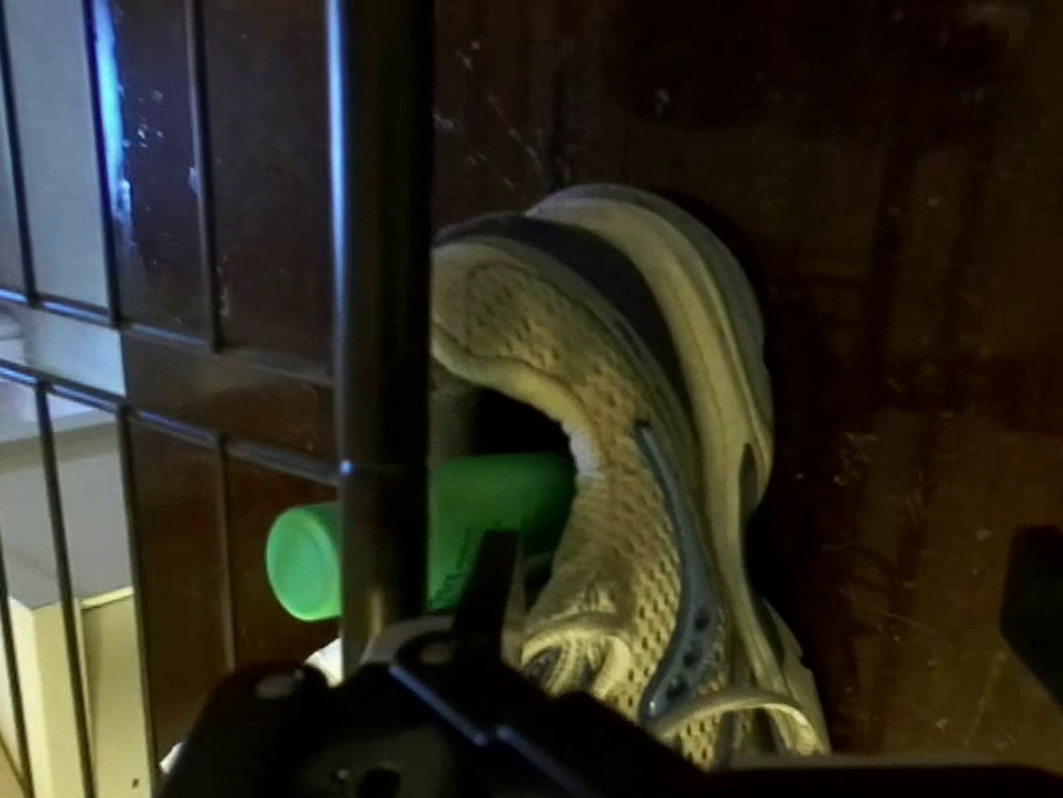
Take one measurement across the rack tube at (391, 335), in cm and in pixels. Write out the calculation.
Real size: about 1.4 cm
Edges: (334, 335), (427, 335)
Size in pixels = 427 - 334 = 93 px
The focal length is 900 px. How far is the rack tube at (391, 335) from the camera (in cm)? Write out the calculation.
Distance from the camera = focal length * real size / size in pixels = 900 * 1.4 / 93 = 13.5 cm
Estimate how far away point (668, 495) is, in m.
0.217
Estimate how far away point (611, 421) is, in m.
0.213
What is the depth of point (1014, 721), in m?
0.247
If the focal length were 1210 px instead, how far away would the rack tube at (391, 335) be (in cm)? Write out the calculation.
Distance from the camera = focal length * real size / size in pixels = 1210 * 1.4 / 93 = 18.2 cm
